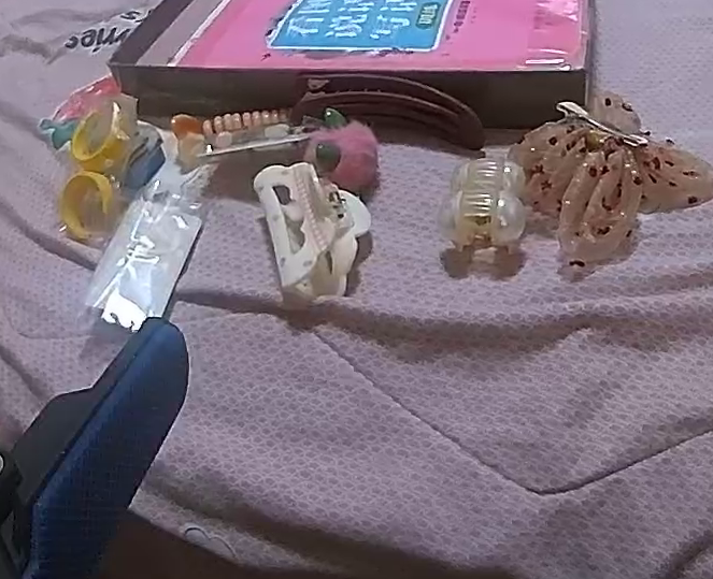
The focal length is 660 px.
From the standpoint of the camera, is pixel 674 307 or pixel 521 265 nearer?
pixel 674 307

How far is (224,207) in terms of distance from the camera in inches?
13.33

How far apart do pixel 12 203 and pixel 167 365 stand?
1.070 ft

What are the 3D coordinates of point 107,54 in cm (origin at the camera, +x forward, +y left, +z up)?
(48.2, 20.7, 17.8)

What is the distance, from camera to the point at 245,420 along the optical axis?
0.272 metres

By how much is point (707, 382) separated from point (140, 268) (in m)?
0.254

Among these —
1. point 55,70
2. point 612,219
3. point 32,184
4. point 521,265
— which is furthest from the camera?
point 55,70

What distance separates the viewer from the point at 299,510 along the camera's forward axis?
0.802ft

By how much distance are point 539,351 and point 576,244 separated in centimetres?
4.9

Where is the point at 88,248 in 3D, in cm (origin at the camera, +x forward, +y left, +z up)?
(33.8, 14.5, 1.6)

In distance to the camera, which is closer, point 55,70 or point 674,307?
point 674,307

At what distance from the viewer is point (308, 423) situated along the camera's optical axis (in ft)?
0.868

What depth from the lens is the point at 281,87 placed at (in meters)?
0.359

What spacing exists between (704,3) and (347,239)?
0.301 metres

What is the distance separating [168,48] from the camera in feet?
1.488

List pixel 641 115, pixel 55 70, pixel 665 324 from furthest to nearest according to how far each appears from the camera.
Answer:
pixel 55 70 > pixel 641 115 > pixel 665 324

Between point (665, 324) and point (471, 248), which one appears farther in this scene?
point (471, 248)

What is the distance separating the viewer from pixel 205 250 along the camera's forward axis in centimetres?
32.5

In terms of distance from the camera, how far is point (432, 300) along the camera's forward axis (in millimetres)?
282

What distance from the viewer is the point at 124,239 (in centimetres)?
32.1

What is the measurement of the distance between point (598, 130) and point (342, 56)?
0.660 ft

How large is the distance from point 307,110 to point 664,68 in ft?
0.696

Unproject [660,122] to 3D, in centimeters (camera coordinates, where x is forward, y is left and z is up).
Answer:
(32.0, -16.3, 8.6)
